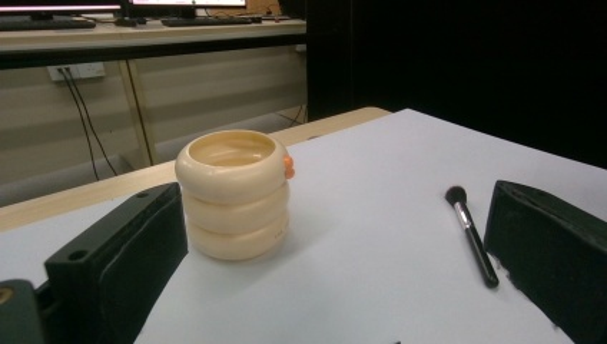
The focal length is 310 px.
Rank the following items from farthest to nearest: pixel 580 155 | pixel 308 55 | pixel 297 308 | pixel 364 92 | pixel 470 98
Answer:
pixel 364 92 > pixel 308 55 > pixel 470 98 > pixel 580 155 > pixel 297 308

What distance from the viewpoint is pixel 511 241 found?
79 mm

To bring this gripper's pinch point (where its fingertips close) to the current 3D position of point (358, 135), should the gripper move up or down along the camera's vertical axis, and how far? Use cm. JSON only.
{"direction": "up", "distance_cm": 7.4}

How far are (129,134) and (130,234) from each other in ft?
4.956

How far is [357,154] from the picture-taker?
1.641 feet

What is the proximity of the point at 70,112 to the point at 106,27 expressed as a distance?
0.393m

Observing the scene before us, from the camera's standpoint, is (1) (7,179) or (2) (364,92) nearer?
(1) (7,179)

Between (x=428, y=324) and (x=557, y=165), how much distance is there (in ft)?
1.335

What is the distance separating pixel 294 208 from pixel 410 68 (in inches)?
43.65

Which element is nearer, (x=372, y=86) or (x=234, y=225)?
(x=234, y=225)

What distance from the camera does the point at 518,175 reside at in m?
0.453

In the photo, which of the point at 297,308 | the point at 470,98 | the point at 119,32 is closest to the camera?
the point at 297,308

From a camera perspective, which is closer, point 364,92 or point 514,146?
point 514,146

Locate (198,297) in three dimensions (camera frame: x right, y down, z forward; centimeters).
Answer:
(-8.8, 10.5, 25.9)

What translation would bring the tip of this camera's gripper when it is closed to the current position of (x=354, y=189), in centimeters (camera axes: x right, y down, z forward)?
(5.7, 1.6, 29.5)

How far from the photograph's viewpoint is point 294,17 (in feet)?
6.618

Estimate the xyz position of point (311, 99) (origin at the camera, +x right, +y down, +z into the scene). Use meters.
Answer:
(0.039, -0.368, 1.576)

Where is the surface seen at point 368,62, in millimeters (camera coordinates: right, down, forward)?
(306, -517, 1460)

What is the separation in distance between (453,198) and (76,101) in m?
1.356

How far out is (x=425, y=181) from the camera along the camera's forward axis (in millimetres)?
433

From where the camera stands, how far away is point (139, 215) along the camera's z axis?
2.80 inches

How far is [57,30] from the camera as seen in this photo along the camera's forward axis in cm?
117.7

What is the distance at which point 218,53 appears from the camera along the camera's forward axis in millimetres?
1533

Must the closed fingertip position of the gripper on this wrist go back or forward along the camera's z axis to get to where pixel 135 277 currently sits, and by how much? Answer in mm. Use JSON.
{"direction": "back", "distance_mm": 47}

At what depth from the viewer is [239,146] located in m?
0.326

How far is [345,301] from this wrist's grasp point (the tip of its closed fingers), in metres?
0.179

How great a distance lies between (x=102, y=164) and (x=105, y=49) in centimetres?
63.2
